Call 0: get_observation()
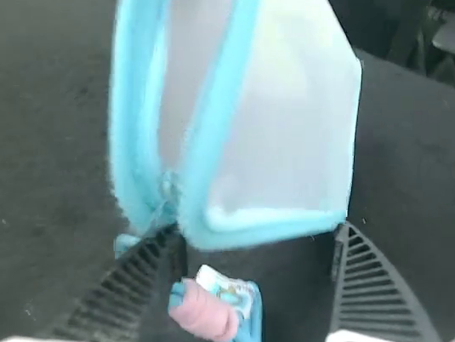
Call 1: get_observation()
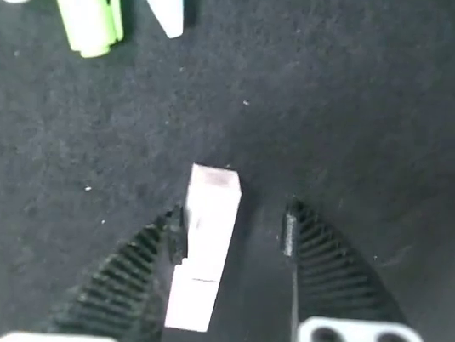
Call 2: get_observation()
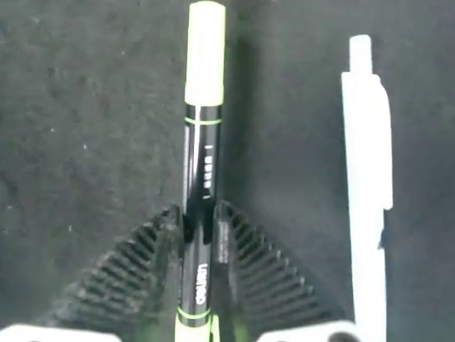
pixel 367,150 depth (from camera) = 0.128 m
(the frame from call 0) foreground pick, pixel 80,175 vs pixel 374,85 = pixel 80,175
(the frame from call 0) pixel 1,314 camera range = 0.204 m
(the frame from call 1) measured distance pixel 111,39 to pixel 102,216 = 0.063 m
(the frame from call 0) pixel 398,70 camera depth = 0.406 m
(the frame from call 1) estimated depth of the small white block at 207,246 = 0.128 m
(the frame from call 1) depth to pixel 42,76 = 0.121 m
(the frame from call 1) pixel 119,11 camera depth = 0.108 m
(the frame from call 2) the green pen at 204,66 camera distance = 0.109 m
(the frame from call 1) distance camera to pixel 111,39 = 0.108 m
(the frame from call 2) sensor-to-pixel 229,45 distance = 0.121 m
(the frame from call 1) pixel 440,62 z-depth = 0.114 m
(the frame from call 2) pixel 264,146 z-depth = 0.131 m
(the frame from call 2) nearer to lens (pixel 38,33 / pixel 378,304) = pixel 38,33
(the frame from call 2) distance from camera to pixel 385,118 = 0.126 m
